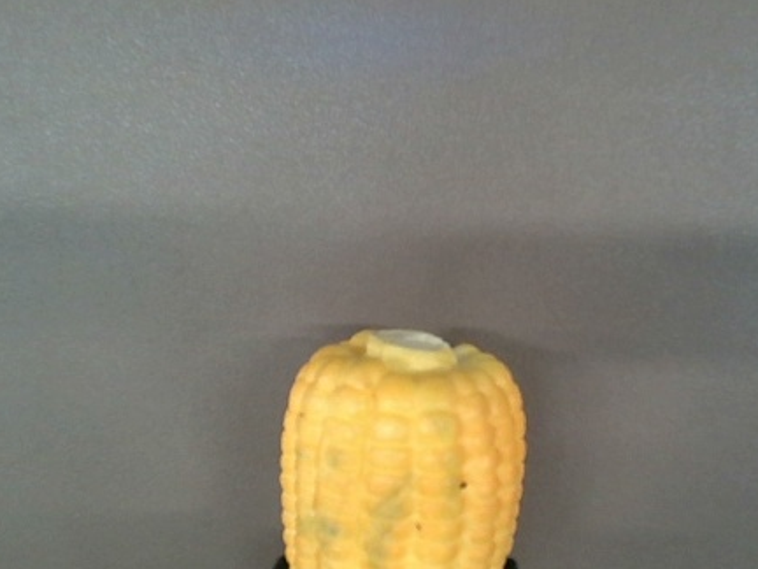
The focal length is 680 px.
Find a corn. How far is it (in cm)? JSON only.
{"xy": [402, 445], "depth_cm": 12.3}
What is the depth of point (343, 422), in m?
0.124
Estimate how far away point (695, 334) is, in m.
0.160
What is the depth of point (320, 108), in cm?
15.0
